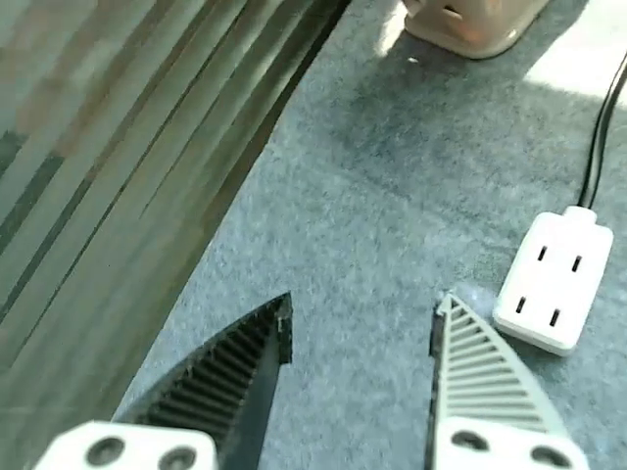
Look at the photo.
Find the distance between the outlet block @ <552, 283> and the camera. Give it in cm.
roughly 16.9cm

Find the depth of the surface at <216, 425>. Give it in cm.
roughly 8.4cm

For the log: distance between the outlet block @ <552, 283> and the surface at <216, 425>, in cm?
roughly 13.9cm

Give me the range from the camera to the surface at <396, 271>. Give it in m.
roughly 0.217m

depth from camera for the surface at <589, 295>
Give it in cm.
roughly 16.2cm

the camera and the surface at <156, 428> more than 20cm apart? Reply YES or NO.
NO

